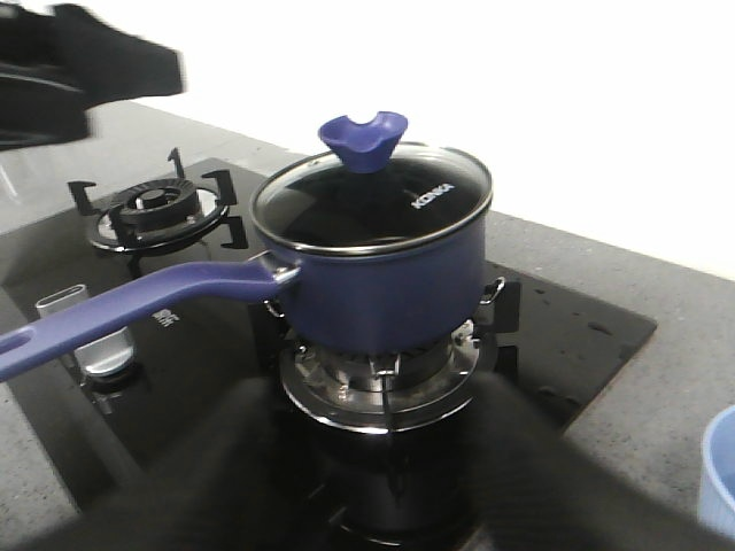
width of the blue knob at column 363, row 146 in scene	0.047 meters
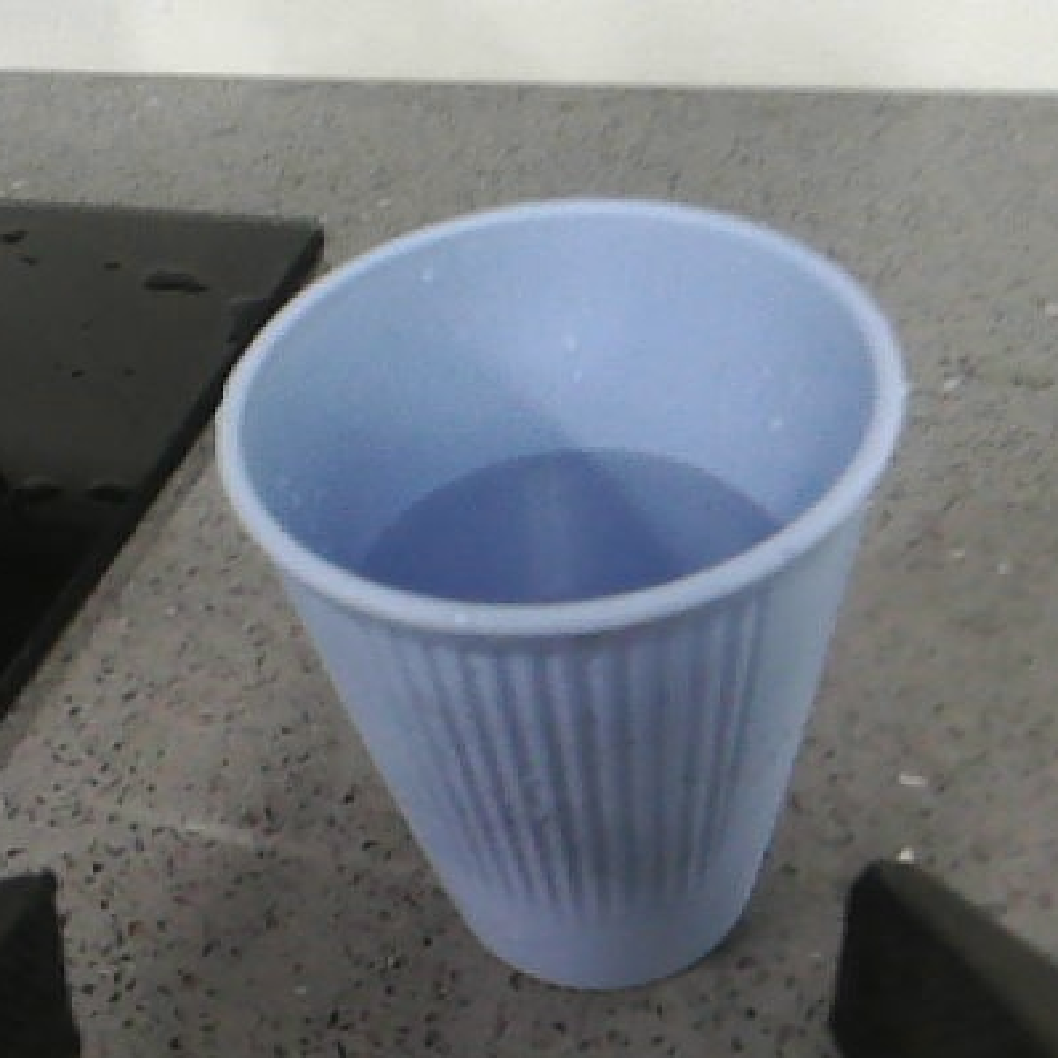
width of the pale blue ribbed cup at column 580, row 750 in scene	0.075 meters
